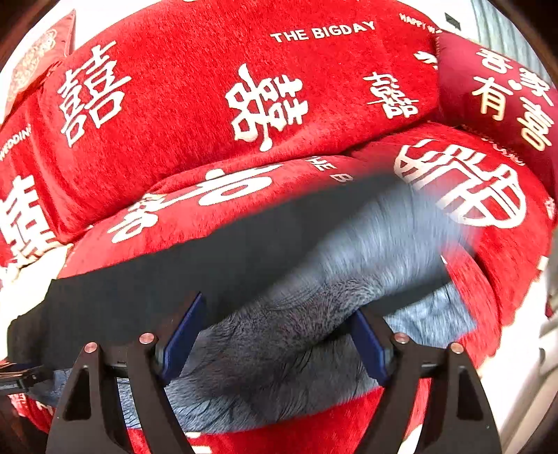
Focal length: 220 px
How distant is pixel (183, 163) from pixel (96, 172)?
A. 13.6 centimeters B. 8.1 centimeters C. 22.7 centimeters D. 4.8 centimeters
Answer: C
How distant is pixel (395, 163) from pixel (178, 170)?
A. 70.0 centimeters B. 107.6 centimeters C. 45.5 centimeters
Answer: C
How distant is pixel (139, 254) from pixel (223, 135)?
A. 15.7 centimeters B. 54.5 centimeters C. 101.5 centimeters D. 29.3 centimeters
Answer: D
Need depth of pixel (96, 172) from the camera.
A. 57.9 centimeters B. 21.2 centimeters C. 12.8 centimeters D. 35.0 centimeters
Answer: D
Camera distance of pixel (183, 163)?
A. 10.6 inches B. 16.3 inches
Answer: B
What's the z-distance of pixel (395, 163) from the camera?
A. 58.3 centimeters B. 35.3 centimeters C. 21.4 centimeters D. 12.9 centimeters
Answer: B
